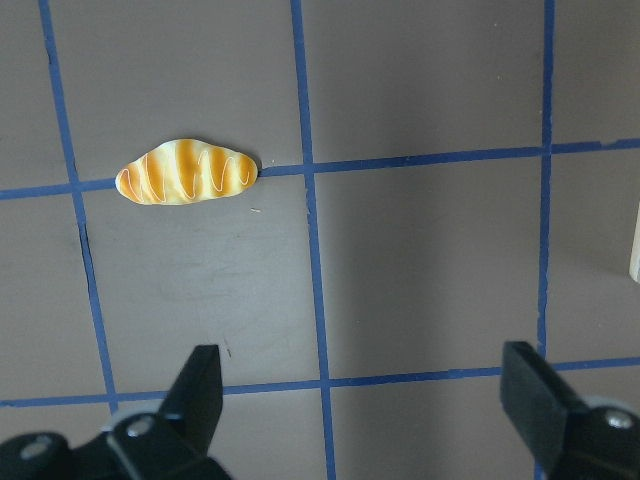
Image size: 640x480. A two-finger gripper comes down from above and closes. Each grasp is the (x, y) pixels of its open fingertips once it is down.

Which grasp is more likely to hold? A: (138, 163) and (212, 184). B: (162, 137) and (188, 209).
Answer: B

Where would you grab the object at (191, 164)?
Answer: [[179, 128], [198, 211]]

